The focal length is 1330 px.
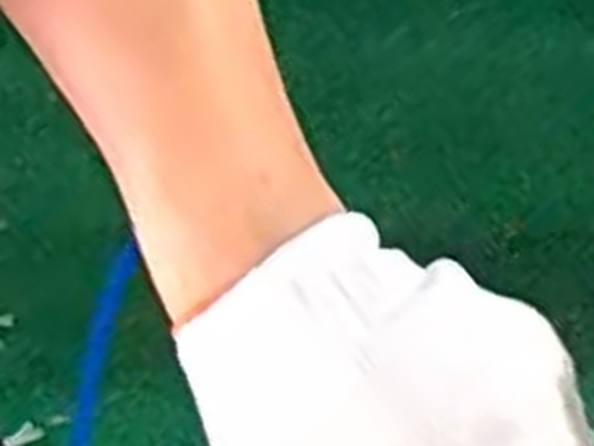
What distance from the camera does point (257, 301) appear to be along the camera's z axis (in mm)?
370

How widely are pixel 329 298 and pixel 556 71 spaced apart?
4.464ft

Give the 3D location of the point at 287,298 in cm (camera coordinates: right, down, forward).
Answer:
(-0.2, 2.0, 36.5)

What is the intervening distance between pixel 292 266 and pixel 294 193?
2.8 centimetres

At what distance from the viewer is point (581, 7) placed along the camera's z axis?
1.697 m

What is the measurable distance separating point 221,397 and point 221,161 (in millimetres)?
66

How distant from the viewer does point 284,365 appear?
366 mm

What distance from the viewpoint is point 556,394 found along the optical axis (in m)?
0.358

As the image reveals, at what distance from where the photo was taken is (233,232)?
1.237 feet

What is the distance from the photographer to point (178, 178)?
0.384m

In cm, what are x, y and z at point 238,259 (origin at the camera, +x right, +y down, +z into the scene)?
(-1.6, 1.0, 37.5)

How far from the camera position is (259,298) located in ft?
1.211

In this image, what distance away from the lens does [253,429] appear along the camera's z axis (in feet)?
1.210

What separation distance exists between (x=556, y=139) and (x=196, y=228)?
130.5 cm

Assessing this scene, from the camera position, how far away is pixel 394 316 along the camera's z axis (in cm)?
36.5

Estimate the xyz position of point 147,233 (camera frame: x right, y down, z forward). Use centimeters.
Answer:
(-4.3, 0.3, 38.8)
